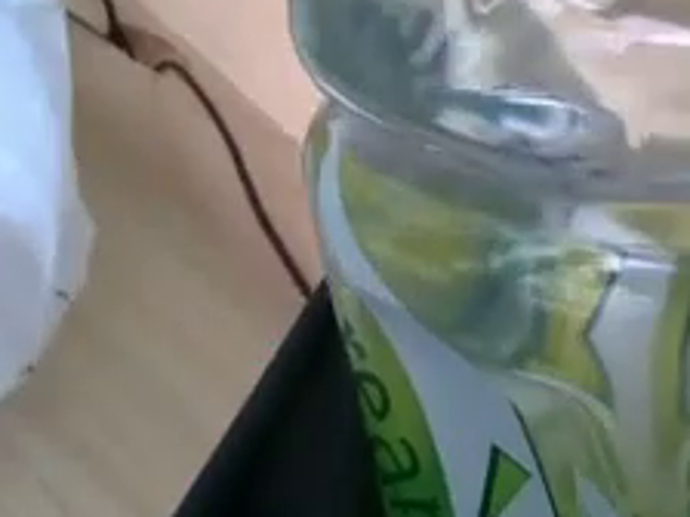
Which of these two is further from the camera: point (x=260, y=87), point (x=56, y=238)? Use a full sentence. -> Comparing point (x=260, y=87) with point (x=56, y=238), the object at greater depth is point (x=260, y=87).
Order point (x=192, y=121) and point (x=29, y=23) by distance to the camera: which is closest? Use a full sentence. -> In the depth comparison of point (x=192, y=121) and point (x=29, y=23), the closer one is point (x=29, y=23).
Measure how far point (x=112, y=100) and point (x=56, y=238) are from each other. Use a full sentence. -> The real-world distance between point (x=112, y=100) and point (x=56, y=238) is approximately 195 mm.
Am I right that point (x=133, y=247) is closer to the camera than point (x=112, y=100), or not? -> yes
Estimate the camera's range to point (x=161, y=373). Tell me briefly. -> The camera's distance to point (x=161, y=373) comes out to 393 mm.
